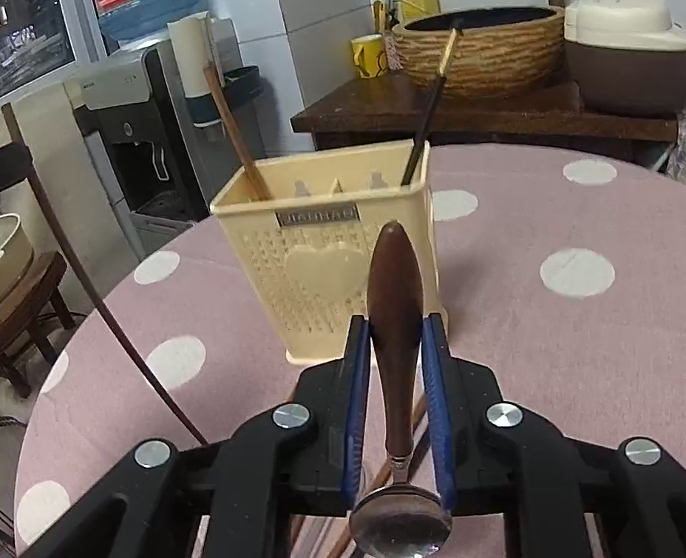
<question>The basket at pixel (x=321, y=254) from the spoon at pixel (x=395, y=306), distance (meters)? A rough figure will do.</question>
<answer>Roughly 0.17 meters</answer>
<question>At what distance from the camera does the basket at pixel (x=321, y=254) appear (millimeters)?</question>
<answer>Roughly 294 millimeters</answer>
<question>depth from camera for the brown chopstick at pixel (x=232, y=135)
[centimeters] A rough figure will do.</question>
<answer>Roughly 32 centimeters</answer>
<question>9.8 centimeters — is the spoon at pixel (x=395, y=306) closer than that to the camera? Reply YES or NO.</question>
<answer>NO</answer>
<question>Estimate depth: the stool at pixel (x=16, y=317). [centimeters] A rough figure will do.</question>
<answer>Roughly 54 centimeters</answer>
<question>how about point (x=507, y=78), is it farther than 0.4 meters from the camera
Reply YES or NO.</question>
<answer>YES</answer>
